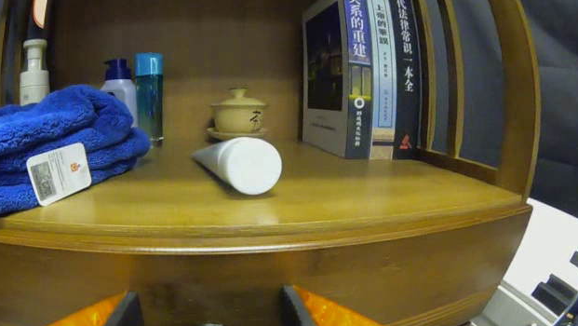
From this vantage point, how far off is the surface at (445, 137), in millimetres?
Close to 340 millimetres.
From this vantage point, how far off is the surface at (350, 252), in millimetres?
Close to 159 millimetres.
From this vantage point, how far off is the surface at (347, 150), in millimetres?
Close to 362 millimetres.
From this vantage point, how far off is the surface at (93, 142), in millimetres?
Close to 188 millimetres.
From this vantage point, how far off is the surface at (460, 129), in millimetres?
Close to 316 millimetres.
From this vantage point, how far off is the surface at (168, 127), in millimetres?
Close to 485 millimetres.
